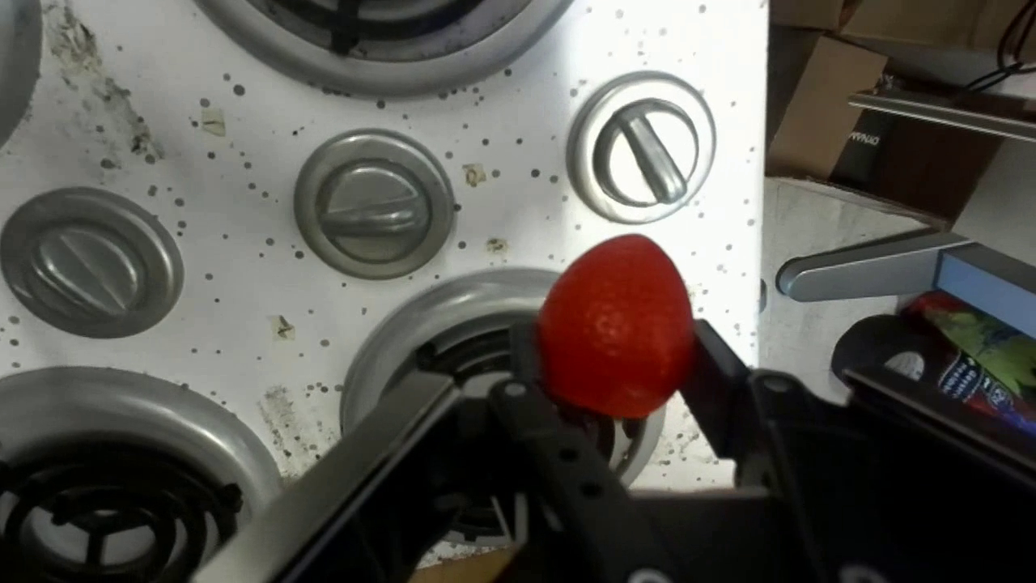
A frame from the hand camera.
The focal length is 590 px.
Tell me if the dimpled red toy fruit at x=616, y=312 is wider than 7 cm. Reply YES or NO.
NO
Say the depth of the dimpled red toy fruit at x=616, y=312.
approximately 0.151 m
